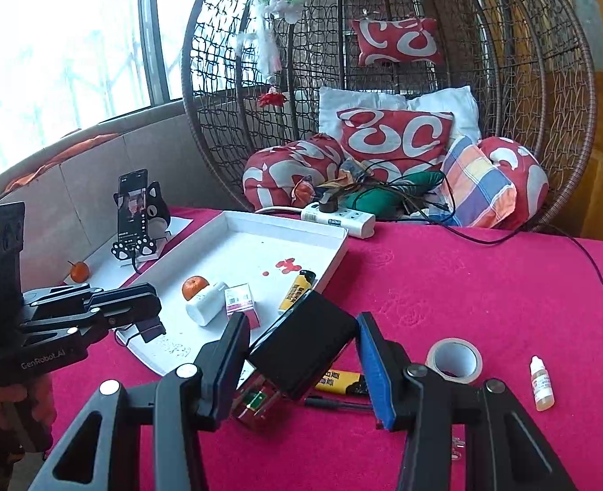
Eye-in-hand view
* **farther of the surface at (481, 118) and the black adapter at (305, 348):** the surface at (481, 118)
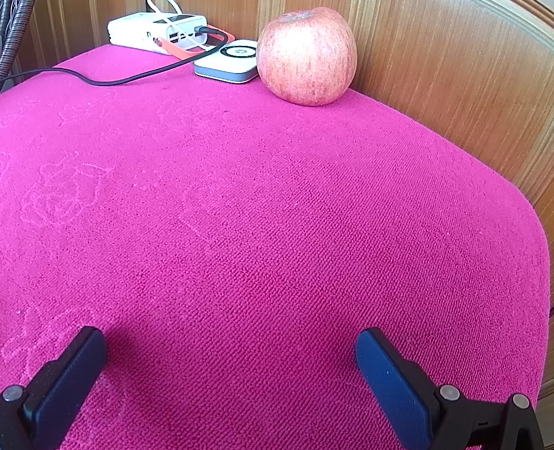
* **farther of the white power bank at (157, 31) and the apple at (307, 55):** the white power bank
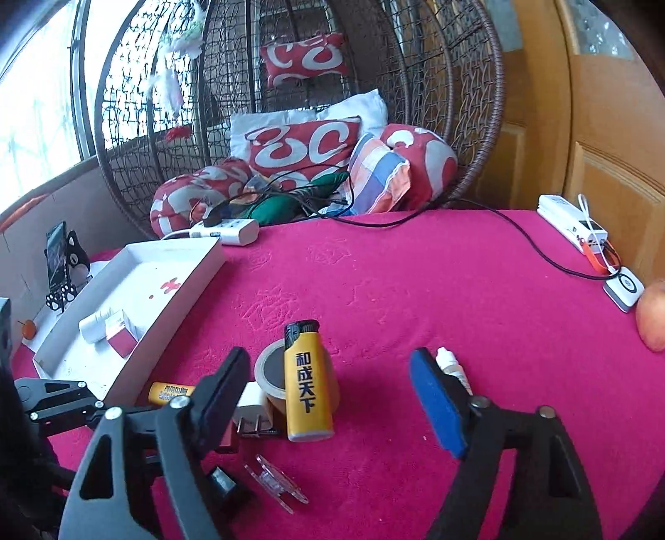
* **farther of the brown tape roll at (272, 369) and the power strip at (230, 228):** the power strip
